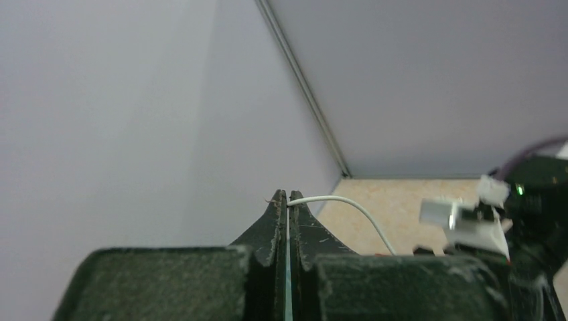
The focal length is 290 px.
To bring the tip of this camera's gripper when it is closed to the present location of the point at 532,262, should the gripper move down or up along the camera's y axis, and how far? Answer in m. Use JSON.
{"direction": "down", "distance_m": 0.079}

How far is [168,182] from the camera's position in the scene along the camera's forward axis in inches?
27.63

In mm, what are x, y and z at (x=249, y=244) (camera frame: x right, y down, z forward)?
(-11, 23, 80)

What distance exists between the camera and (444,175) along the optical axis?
3.012ft

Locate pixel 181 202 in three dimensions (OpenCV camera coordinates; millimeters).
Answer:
(-268, 107, 724)

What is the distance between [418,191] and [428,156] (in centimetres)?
13.2

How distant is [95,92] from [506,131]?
101.5 centimetres

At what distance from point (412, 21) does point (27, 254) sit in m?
0.980

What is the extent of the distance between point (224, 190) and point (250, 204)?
0.338ft

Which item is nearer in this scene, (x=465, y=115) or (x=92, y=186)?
(x=92, y=186)

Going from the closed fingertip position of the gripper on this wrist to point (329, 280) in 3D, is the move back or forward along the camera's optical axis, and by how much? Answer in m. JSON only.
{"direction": "back", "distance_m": 0.117}

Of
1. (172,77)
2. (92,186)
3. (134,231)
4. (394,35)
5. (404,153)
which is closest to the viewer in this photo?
(92,186)

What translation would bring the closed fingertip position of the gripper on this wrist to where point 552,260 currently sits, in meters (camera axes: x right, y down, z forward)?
(0.257, 0.078, 0.130)

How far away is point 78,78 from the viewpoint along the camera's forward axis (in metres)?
0.578

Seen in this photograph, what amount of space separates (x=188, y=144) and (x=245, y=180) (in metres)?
0.205

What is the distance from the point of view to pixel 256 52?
3.028 ft

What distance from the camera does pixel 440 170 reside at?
3.174ft

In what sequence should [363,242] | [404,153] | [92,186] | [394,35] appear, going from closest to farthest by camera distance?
[92,186] → [394,35] → [363,242] → [404,153]

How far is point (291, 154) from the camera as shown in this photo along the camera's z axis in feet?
3.325

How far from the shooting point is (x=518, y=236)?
294 mm

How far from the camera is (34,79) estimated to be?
530 mm

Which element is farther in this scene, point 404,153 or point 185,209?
point 404,153

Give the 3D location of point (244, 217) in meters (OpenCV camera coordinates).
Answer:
(-0.130, 0.165, 0.846)

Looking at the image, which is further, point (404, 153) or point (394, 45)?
point (404, 153)

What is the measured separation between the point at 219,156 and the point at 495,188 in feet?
2.180

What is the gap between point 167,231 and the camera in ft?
2.273

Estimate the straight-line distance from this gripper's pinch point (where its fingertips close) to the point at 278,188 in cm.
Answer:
81.7
